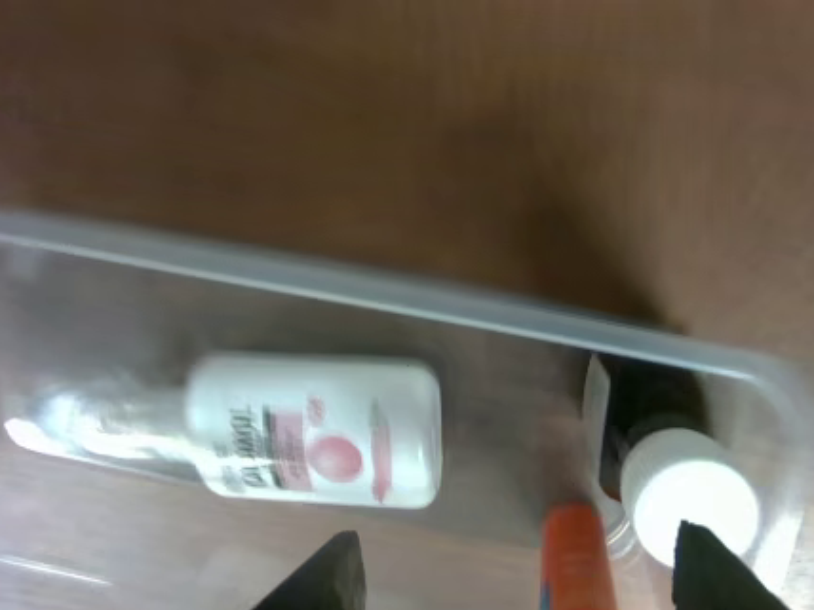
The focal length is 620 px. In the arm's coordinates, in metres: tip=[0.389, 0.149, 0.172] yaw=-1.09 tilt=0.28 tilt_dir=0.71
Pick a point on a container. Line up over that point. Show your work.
Container: at (78, 569)
Where the gripper would land: (522, 360)
Error right in the image ≈ -0.218 m
Error up in the image ≈ -0.111 m
Image right, in the arm's axes = (cos(yaw), sin(yaw)) = (cos(-1.09), sin(-1.09)) = (0.462, -0.887)
Image up, in the arm's axes = (-sin(yaw), cos(yaw)) = (0.887, 0.462)
Move = error right × image right + error up × image up = -0.218 × (0.462, -0.887) + (-0.111) × (0.887, 0.462) = (-0.199, 0.142) m
New position = tip + move = (0.389, 0.149) + (-0.199, 0.142) = (0.190, 0.291) m
Distance to move = √((-0.199)² + 0.142²) = 0.244 m
Lined up before moving (within 0.02 m)? 0.244 ≥ 0.02, so no
